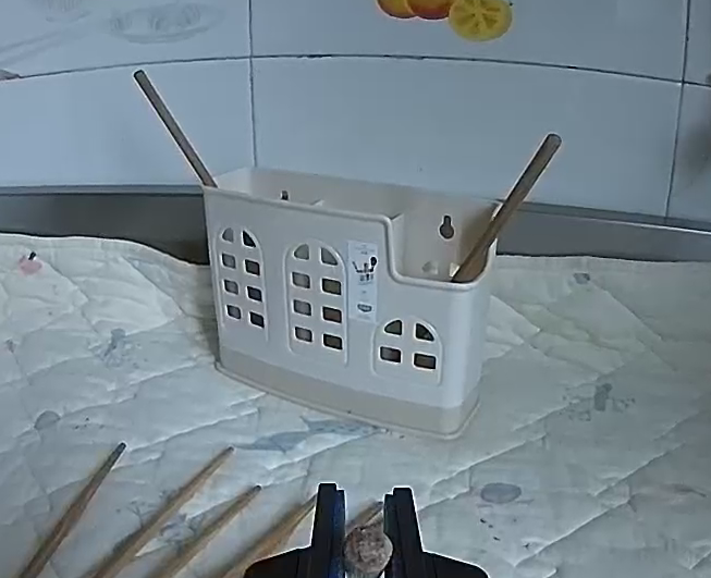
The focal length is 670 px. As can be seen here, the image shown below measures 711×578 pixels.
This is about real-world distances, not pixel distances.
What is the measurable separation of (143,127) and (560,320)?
37.7cm

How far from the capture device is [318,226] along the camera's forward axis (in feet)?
1.31

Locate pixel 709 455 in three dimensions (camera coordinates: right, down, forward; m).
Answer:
(0.234, 0.106, 0.389)

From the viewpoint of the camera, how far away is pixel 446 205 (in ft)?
1.39

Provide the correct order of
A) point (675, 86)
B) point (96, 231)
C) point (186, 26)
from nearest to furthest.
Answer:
point (675, 86) < point (186, 26) < point (96, 231)

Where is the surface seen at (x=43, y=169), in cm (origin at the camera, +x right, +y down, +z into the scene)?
(-29.4, -11.7, 58.0)

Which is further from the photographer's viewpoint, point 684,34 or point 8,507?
point 684,34

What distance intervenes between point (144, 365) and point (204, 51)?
25.3cm

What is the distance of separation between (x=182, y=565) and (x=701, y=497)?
0.991ft

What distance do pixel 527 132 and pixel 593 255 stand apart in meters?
0.11

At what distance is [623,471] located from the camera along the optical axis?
382 mm

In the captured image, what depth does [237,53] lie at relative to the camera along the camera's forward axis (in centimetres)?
50.4

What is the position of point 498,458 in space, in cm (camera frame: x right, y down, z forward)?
(8.9, 10.4, 40.0)

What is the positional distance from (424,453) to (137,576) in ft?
0.62

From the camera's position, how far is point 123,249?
55.4 cm

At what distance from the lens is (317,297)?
1.380ft

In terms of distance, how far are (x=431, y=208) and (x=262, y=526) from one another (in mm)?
221

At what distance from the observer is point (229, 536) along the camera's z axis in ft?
1.11

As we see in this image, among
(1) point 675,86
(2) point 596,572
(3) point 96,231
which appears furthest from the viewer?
(3) point 96,231

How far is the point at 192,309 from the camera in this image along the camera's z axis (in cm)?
55.6

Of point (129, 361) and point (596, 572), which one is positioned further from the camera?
point (129, 361)

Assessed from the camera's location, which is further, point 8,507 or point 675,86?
point 675,86

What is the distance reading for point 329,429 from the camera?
429 mm
